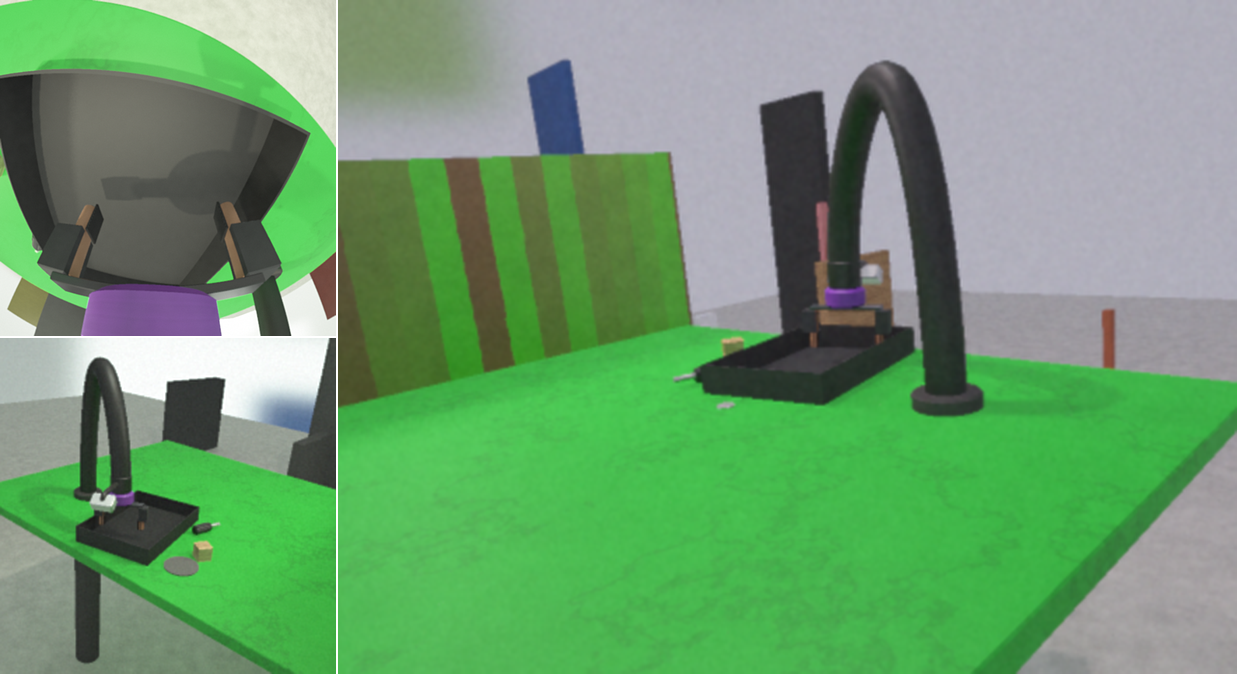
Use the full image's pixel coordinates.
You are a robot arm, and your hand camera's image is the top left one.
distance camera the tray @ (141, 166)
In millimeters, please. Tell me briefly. The distance from the camera to the tray @ (141, 166) is 136 mm.
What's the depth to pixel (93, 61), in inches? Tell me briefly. From where the picture was taken, pixel (93, 61) is about 3.8 in away.
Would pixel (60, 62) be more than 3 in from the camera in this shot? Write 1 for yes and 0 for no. 1
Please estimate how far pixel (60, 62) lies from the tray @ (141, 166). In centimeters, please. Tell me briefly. Pixel (60, 62) and the tray @ (141, 166) are 11.3 cm apart.
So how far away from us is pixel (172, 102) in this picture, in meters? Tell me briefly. Pixel (172, 102) is at a depth of 0.111 m.
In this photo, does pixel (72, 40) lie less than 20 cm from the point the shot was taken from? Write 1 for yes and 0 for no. 1
